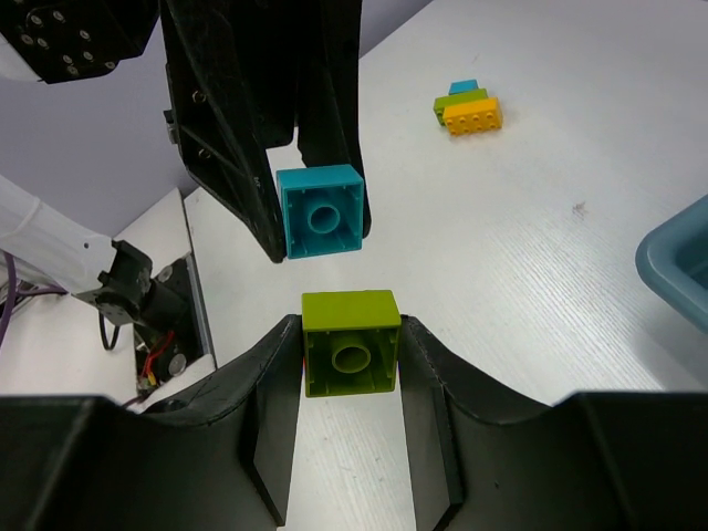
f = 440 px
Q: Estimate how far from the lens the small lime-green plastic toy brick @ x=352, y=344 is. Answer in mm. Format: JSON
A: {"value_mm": 138}
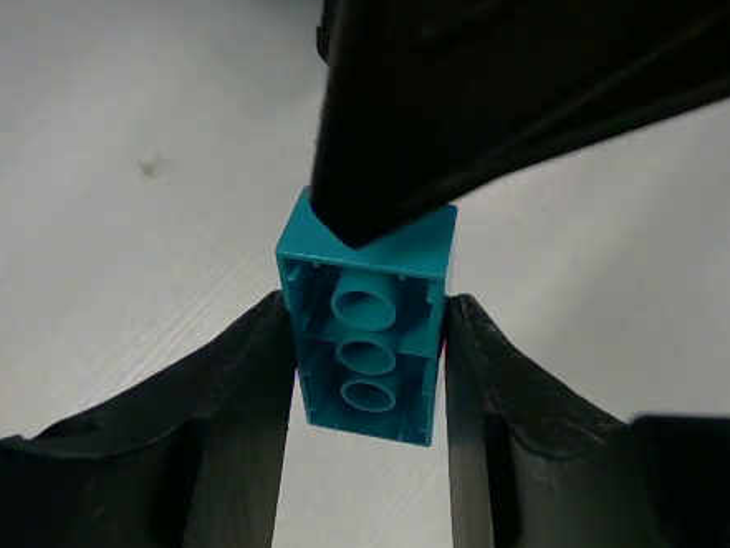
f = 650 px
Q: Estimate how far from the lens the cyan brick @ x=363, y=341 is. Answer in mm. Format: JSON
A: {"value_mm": 135}
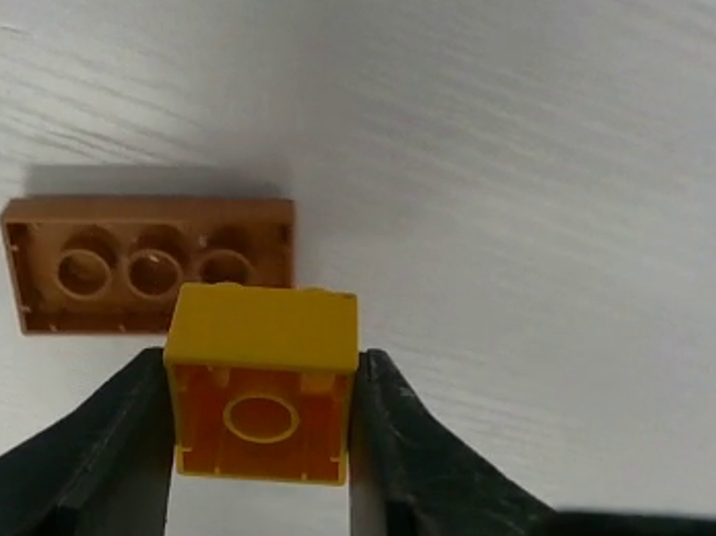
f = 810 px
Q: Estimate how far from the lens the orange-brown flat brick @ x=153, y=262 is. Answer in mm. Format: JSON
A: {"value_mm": 179}
